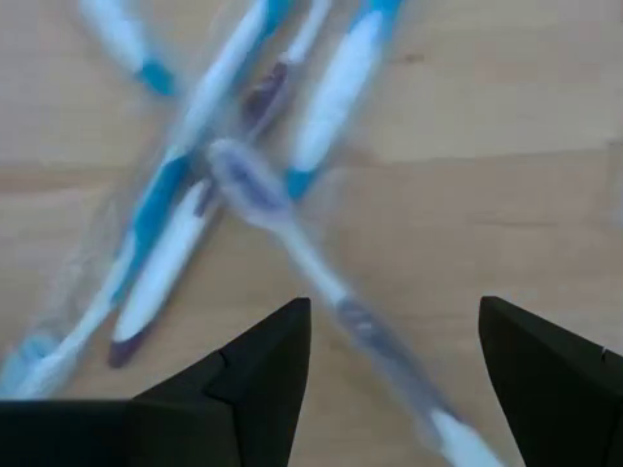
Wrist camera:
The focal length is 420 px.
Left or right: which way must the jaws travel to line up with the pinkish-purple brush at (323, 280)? Left for the pinkish-purple brush at (323, 280).
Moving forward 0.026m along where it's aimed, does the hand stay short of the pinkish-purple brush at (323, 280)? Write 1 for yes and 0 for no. 1
